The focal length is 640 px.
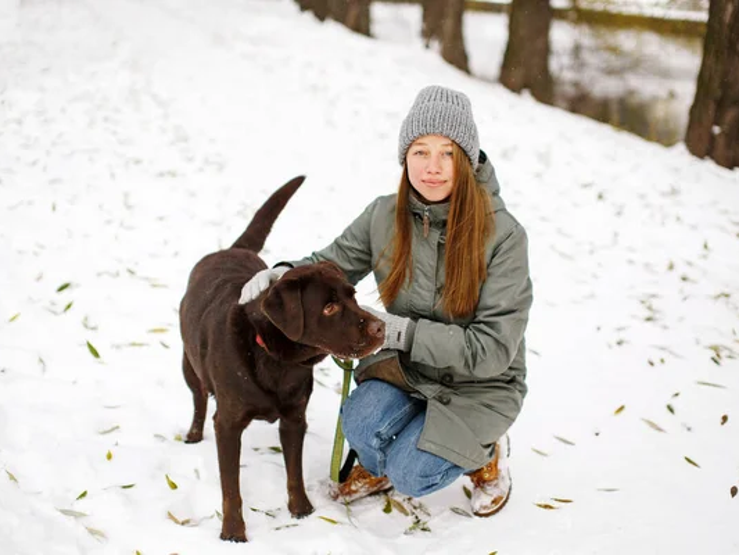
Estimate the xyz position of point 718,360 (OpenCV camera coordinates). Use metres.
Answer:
(2.38, 0.56, 4.32)

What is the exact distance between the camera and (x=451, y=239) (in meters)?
2.78

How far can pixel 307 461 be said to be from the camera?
329 centimetres

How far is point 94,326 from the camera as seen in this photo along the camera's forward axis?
3977 millimetres

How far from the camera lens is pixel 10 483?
104 inches

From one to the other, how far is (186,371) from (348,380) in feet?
2.84

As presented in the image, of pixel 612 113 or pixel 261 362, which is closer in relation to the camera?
pixel 261 362

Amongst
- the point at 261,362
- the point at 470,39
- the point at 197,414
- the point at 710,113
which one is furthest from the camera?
the point at 470,39

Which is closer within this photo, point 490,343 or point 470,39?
point 490,343

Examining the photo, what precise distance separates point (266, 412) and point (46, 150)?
520 cm

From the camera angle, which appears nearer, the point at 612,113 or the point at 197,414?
the point at 197,414

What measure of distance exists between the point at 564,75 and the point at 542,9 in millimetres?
1192

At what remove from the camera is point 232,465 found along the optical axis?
2.65 m

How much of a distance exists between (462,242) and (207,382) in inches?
50.6

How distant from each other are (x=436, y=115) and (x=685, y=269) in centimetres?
372

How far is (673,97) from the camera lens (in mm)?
9806

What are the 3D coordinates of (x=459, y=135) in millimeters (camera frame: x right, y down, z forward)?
(384, -605, 2720)

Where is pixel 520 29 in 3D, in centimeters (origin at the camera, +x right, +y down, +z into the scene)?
(228, -374, 964)

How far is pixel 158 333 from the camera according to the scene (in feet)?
13.3

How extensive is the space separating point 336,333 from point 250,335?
37 cm

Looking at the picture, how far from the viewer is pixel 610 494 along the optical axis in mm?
3150

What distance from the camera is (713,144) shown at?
7.81m

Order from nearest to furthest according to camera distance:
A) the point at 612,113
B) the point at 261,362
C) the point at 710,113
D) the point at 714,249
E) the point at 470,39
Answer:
the point at 261,362 < the point at 714,249 < the point at 710,113 < the point at 612,113 < the point at 470,39
